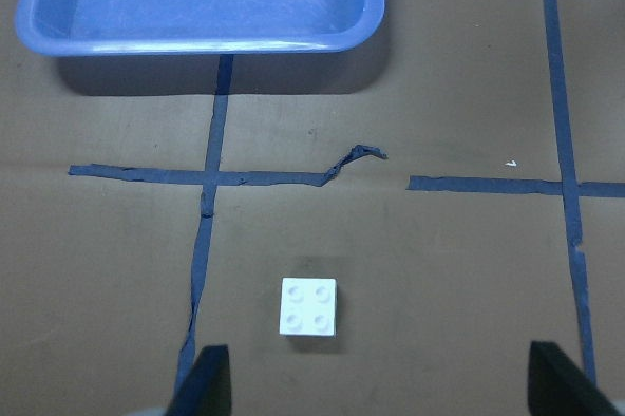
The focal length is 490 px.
1. Before grasping the block, does the gripper need to go left?
Options: No | Yes
Yes
2. Is the block beyond where the jaws end up after a 16 centimeters advance along their pointing direction?
Options: No | Yes
No
